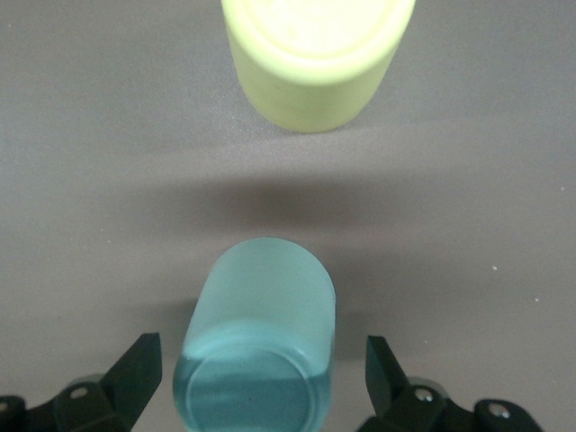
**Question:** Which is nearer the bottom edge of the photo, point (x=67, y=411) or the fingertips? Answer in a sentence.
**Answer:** Point (x=67, y=411) is nearer the bottom of the photo than the fingertips.

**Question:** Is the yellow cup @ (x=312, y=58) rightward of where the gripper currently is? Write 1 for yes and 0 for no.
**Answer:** 1

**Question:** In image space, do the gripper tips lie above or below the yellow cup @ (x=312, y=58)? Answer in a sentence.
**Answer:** The gripper tips appear below the yellow cup @ (x=312, y=58) in the camera image.

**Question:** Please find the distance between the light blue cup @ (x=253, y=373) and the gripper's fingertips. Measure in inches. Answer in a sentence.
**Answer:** The light blue cup @ (x=253, y=373) sits 2.0 inches from the gripper's fingertips.

